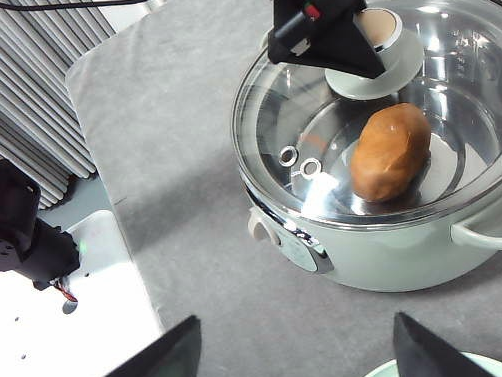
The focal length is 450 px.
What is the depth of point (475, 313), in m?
0.384
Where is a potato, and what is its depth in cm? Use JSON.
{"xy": [392, 149], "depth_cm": 36.4}
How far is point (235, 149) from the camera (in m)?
0.365
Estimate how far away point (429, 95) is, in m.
0.432
